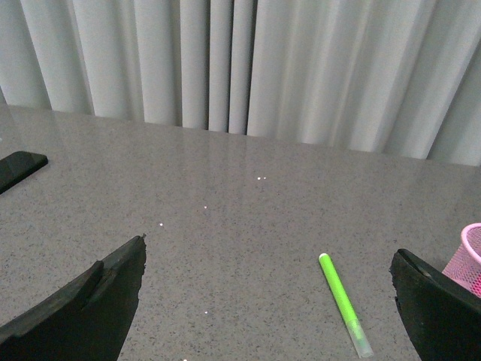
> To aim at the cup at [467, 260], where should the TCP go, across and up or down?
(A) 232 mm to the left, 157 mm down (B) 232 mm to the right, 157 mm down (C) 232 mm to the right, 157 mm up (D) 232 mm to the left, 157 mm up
(B)
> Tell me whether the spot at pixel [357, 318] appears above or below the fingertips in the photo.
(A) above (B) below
(B)
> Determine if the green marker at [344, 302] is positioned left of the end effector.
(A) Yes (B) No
(B)
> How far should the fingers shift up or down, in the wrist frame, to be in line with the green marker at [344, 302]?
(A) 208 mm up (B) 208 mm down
(B)
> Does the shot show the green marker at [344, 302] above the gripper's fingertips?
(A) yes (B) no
(B)
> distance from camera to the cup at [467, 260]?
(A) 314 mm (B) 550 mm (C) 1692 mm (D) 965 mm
(A)
